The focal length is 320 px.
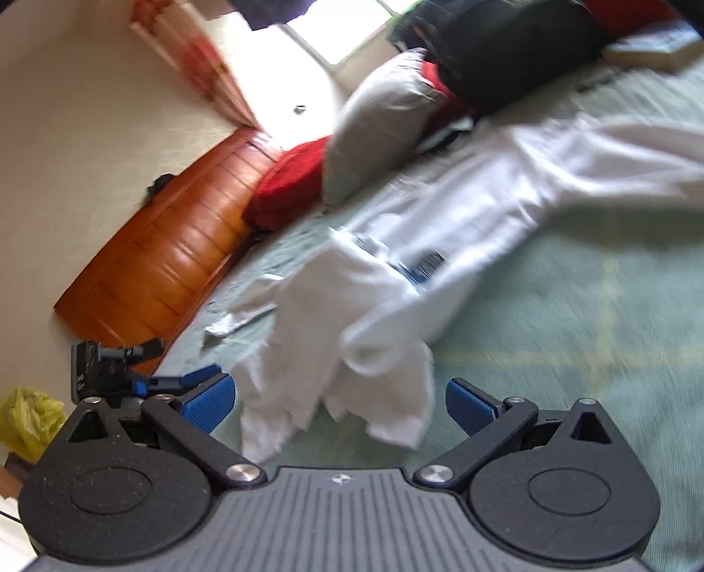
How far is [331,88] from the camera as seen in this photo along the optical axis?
2.340 metres

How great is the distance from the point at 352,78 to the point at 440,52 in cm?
232.1

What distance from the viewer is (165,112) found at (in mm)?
1436

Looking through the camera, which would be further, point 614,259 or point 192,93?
point 192,93

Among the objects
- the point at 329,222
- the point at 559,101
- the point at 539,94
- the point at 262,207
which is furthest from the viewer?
the point at 262,207

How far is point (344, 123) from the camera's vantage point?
817mm

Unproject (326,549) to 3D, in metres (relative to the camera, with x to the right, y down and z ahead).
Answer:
(-0.002, 0.038, 0.040)

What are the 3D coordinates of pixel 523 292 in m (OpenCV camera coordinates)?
(0.120, -0.007, 0.191)

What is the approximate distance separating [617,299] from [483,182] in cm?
24.5

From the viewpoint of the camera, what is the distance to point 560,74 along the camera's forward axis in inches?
14.79

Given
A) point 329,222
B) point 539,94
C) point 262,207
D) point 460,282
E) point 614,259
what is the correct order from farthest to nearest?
point 262,207 > point 329,222 > point 539,94 > point 460,282 > point 614,259

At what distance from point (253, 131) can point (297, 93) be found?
69.5 cm

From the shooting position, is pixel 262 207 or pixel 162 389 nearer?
pixel 162 389

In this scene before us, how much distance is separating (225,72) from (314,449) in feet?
6.665

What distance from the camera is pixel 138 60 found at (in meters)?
1.307

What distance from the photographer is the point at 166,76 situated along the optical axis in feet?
4.703

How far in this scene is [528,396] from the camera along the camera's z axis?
0.144m

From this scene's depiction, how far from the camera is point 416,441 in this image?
17.2 cm

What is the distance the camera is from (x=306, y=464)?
0.226 metres

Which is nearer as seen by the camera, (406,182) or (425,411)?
(425,411)

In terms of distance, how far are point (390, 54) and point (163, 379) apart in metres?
2.607

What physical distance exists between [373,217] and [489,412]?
18.25 inches

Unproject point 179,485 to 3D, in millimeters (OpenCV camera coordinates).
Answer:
(-30, 34, 49)
